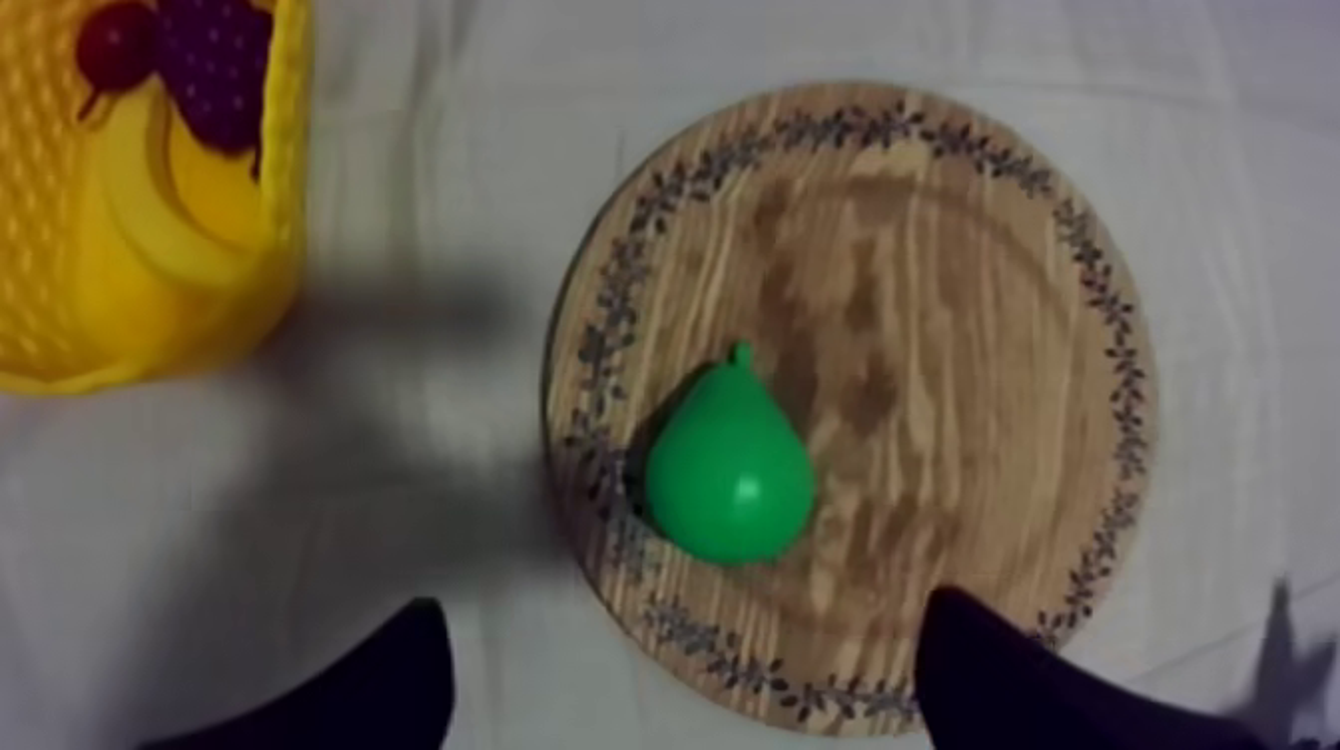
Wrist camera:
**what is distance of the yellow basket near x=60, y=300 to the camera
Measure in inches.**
Maybe 12.1 inches.

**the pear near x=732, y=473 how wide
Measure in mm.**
Close to 75 millimetres.

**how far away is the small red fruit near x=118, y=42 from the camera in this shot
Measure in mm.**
Roughly 290 millimetres.

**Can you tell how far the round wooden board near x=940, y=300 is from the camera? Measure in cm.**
Maybe 38.6 centimetres.

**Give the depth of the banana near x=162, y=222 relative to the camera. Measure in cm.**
Roughly 31.6 centimetres from the viewpoint.

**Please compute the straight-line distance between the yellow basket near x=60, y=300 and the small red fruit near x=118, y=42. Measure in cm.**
The distance is about 13.6 centimetres.

